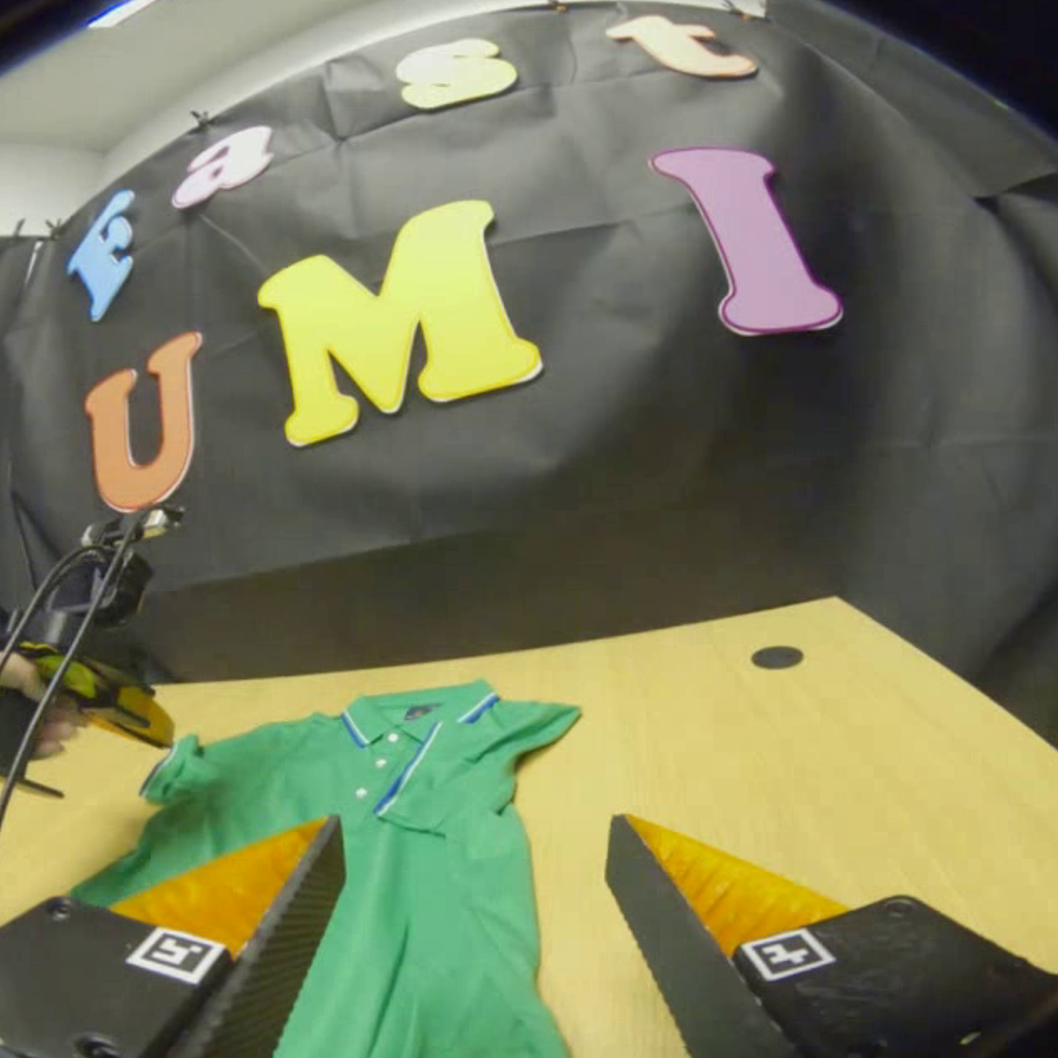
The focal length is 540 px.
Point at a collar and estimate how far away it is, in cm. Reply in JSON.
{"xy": [461, 705], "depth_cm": 52.3}
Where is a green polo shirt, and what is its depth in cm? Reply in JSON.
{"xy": [439, 985], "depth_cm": 20.4}
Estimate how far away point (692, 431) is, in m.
0.518
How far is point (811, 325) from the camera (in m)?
0.428
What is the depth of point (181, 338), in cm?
67.2
